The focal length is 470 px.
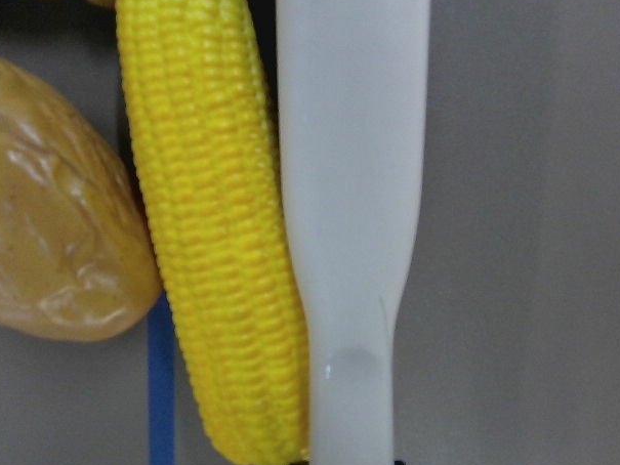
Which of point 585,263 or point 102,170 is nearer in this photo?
point 102,170

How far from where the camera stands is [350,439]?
12.2 cm

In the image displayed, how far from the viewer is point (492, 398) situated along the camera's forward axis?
192 millimetres

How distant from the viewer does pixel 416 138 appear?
12.3 cm

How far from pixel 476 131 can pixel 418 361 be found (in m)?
0.091

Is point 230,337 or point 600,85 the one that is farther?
point 600,85

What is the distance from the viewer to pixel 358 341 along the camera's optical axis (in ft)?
0.400

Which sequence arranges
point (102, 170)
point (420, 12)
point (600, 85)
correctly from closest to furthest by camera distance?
point (420, 12) < point (102, 170) < point (600, 85)

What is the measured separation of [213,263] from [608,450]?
18.5 centimetres

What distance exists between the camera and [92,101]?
0.558 feet

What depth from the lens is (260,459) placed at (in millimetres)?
142

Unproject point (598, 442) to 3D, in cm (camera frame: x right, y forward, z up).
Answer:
(12.1, 19.8, -8.8)

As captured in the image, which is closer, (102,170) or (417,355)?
(102,170)

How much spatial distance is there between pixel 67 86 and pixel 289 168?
10.1 cm

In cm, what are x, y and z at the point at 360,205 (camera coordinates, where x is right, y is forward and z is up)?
(1.3, 11.9, 0.7)

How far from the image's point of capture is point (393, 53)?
0.115 metres

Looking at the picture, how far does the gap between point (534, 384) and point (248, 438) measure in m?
0.121

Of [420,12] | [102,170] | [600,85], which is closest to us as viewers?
[420,12]

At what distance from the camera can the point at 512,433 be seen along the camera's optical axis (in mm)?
195

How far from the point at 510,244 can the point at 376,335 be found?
0.294 feet

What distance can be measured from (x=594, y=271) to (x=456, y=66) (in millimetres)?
98

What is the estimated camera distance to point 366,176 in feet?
0.388

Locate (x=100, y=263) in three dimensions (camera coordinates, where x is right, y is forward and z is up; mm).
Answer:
(-62, 141, -9)
